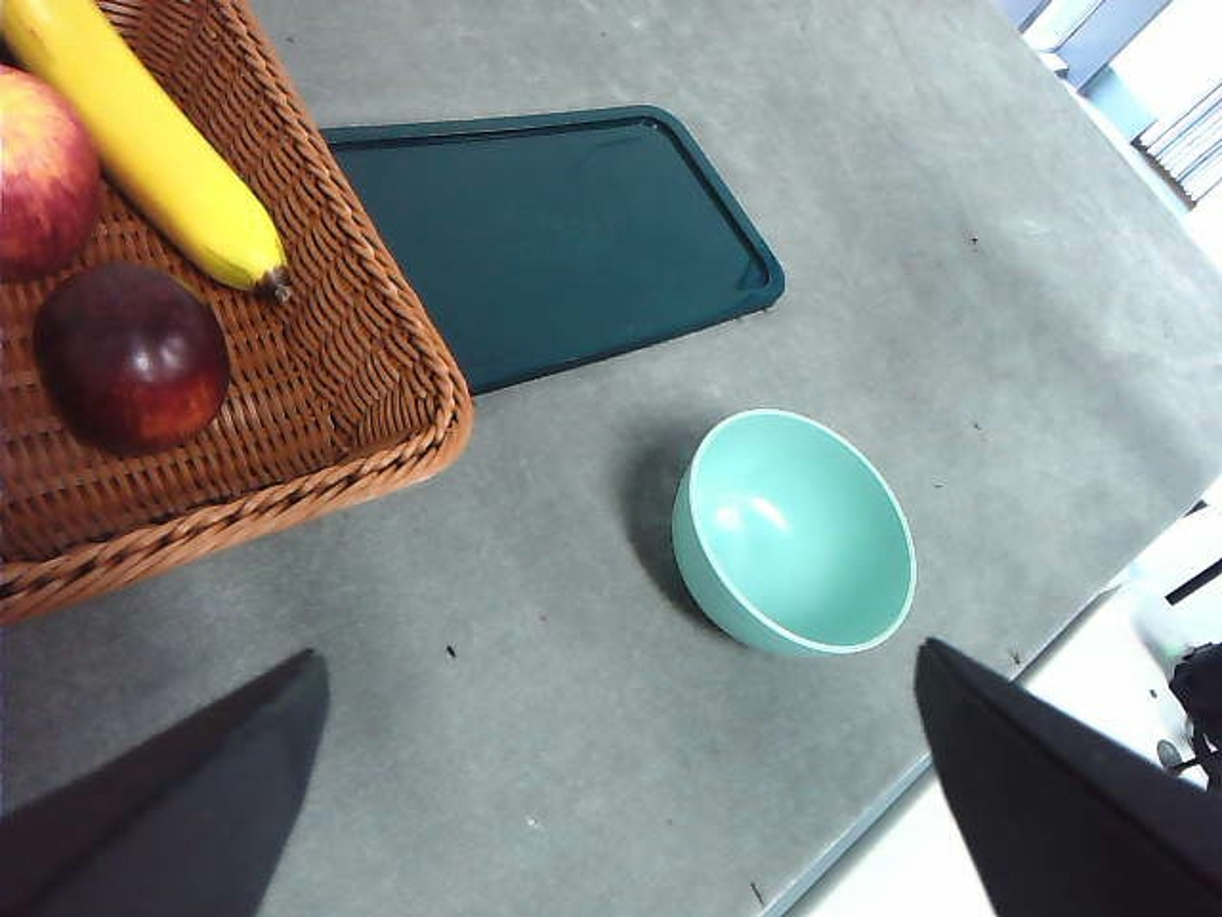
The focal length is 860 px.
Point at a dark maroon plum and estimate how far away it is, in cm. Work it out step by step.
Location: (128, 356)
Endpoints: (96, 266), (169, 450)
Size in the image = √((169 − 96)² + (450 − 266)²) = 198 px
Real size ≈ 6.5 cm
Distance from the camera = focal length × real size / size in the image = 860 × 6.5 / 198 = 28.2 cm
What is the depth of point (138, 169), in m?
0.342
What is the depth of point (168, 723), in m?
0.296
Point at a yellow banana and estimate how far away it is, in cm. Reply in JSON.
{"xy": [151, 136], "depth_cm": 34.3}
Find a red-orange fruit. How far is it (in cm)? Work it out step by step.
Location: (44, 167)
Endpoints: (52, 88), (52, 272)
Size in the image = 272 − 88 = 184 px
Real size ≈ 6.5 cm
Distance from the camera = focal length × real size / size in the image = 860 × 6.5 / 184 = 30.4 cm
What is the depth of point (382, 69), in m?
0.497
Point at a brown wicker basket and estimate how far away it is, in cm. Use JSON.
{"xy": [363, 363], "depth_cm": 35.4}
